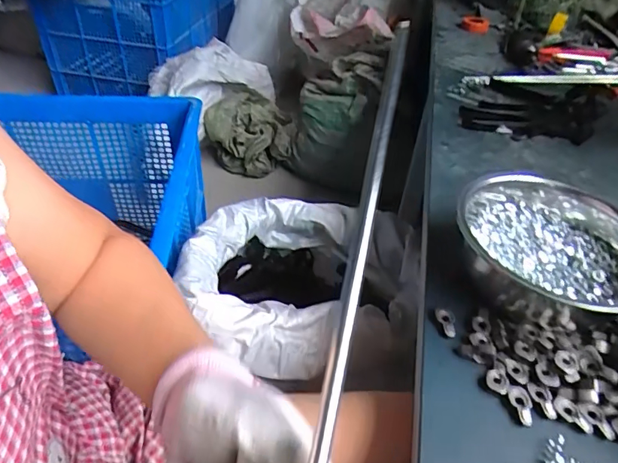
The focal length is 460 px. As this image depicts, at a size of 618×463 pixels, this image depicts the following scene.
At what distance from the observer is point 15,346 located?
22.8 centimetres

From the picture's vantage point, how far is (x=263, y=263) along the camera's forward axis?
2.797 ft

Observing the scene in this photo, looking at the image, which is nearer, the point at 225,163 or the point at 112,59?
the point at 225,163

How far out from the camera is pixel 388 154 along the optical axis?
133.7 centimetres

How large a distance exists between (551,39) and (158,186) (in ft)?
2.80

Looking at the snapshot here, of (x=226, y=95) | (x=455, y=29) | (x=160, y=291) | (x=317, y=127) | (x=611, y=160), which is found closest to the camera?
(x=160, y=291)

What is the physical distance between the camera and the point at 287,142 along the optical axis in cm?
150.3

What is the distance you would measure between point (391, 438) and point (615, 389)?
0.18 metres

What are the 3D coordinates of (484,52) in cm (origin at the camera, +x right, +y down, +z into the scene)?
(33.0, -33.7, 87.2)

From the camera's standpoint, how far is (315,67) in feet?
5.28

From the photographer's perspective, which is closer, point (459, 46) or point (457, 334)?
point (457, 334)

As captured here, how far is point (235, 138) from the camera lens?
4.988 ft

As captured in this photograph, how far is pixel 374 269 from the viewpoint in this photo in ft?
2.54

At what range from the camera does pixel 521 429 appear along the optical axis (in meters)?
0.36

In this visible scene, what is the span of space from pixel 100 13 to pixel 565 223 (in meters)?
1.86

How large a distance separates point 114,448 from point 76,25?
6.190 ft

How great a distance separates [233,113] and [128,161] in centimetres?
60.7

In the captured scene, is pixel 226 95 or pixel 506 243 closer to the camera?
pixel 506 243

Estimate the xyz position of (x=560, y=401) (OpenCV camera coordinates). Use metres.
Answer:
(0.201, 0.136, 0.374)

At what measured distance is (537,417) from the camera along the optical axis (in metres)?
0.36

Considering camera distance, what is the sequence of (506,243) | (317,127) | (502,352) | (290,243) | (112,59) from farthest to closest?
1. (112,59)
2. (317,127)
3. (290,243)
4. (506,243)
5. (502,352)

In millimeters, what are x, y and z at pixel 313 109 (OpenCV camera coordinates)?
(13, -379, 1417)

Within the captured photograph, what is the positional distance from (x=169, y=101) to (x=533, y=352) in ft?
2.38
